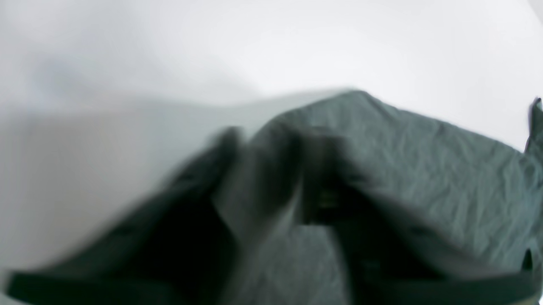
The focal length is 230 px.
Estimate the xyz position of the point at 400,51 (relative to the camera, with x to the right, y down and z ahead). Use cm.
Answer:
(10.0, -8.3, 18.4)

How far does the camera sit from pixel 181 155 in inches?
4.24

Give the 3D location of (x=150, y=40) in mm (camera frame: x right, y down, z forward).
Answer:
(-58, -54, 107)

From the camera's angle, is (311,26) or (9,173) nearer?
(9,173)

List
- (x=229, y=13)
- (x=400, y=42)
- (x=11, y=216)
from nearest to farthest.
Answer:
(x=11, y=216)
(x=229, y=13)
(x=400, y=42)

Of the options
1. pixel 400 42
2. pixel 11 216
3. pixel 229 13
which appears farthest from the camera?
pixel 400 42

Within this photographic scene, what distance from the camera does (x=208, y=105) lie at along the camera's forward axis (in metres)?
0.12

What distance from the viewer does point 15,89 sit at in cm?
8.5

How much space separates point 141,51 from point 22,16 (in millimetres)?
42

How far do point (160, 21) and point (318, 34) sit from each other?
0.09 m

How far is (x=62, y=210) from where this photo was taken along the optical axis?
0.09 m

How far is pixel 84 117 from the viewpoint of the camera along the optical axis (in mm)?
93

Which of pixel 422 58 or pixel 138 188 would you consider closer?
pixel 138 188

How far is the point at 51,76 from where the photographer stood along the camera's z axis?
0.09 metres

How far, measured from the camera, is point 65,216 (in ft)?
0.29

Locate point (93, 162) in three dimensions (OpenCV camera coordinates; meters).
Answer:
(-0.074, 0.003, 0.093)

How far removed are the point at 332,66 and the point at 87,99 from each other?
0.13m

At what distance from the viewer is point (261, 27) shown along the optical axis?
133 millimetres

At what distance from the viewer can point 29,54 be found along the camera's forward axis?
87 mm

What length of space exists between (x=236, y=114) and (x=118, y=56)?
5.7 cm

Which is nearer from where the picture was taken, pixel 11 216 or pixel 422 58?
pixel 11 216

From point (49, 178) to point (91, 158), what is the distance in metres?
0.01

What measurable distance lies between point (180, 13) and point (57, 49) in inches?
2.15
